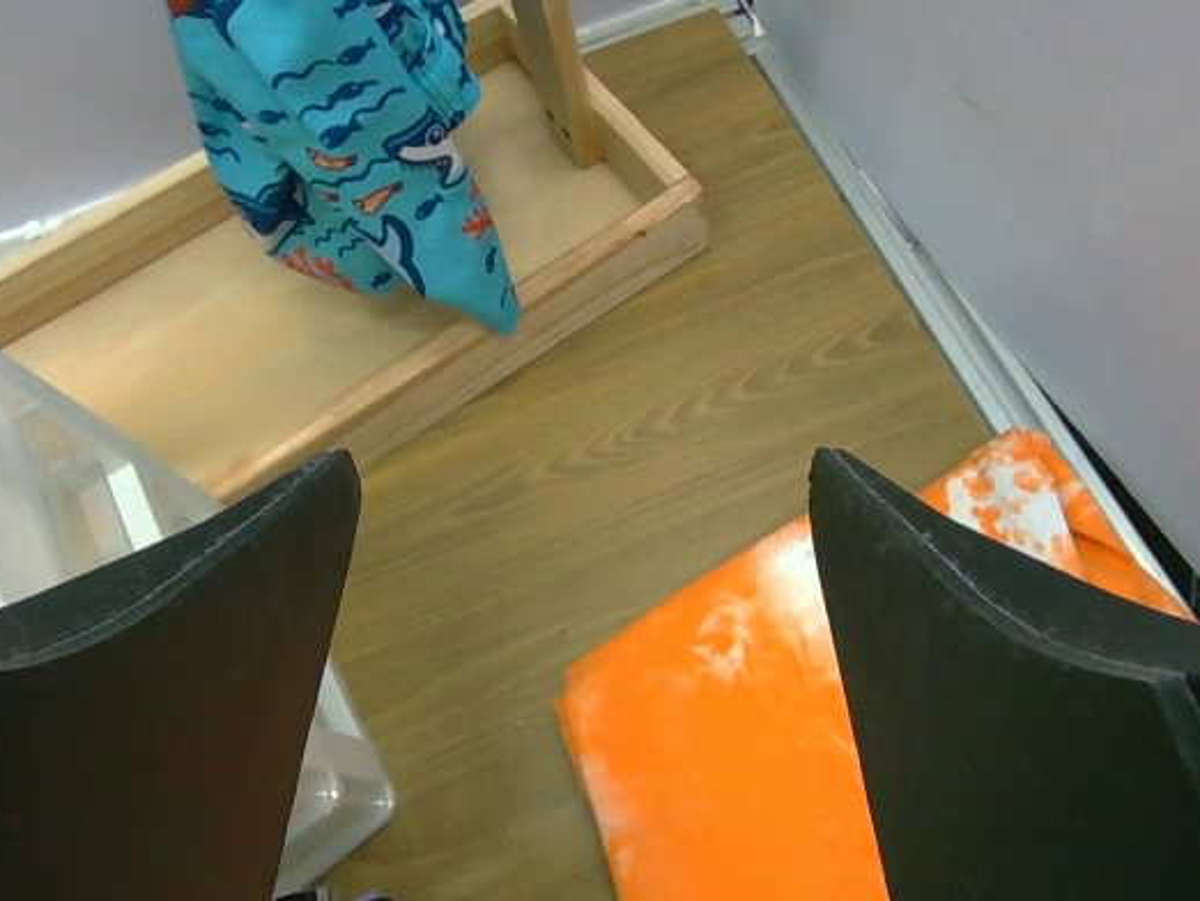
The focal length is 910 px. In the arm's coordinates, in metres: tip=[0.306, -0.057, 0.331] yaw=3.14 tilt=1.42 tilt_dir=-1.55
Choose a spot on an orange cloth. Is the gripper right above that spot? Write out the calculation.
Orange cloth: at (709, 738)
Going straight down, the gripper lands at: (696, 737)
Gap right in the image ≈ 0.005 m
Gap up in the image ≈ 0.000 m
Image right, in the arm's axes = (cos(yaw), sin(yaw)) = (cos(3.14), sin(3.14)) = (-1.000, 0.002)
Image up, in the arm's axes = (-sin(yaw), cos(yaw)) = (-0.002, -1.000)
Move = gap right × image right + gap up × image up = 0.005 × (-1.000, 0.002) + 0.000 × (-0.002, -1.000) = (-0.005, 0.000) m
Target = tip + move = (0.306, -0.057) + (-0.005, 0.000) = (0.301, -0.057) m
Distance to move = √((-0.005)² + 0.000²) = 0.005 m
Lined up (within 0.02 m)? 0.005 < 0.02, so yes
